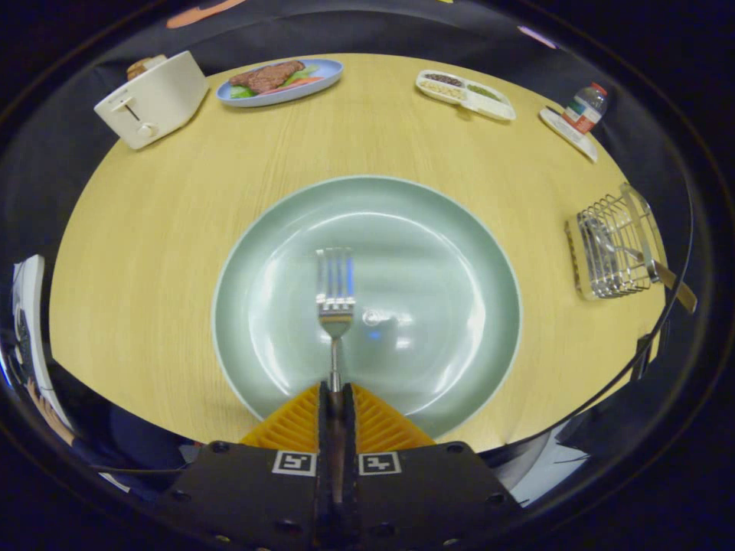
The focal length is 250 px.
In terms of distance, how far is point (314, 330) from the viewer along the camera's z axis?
15.6 cm

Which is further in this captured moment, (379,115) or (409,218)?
(379,115)

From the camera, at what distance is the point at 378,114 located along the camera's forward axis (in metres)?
0.238

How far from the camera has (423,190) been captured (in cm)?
16.7

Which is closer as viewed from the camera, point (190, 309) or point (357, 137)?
point (190, 309)

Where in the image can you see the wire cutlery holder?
(610, 249)

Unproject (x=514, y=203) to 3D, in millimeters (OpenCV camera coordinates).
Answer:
(152, -84, 210)

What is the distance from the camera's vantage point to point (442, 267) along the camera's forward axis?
0.568ft

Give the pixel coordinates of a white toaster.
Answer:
(153, 99)

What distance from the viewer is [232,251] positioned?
0.138 metres

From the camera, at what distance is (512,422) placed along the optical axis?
5.95 inches

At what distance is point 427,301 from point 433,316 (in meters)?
0.013

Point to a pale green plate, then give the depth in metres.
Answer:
(453,252), 0.175 metres

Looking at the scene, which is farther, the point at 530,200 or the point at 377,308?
the point at 530,200

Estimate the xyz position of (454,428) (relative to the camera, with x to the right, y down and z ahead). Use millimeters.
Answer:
(58, 110, 120)

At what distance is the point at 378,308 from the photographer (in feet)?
0.543

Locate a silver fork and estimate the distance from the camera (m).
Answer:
[335,295], 0.161 m

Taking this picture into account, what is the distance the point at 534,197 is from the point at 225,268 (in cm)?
30.3

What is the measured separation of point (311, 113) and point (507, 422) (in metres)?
0.429

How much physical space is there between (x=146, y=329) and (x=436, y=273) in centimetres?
25.6

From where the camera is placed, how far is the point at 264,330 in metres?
0.150

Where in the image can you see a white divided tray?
[465,94]

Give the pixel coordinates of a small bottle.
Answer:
(585, 107)
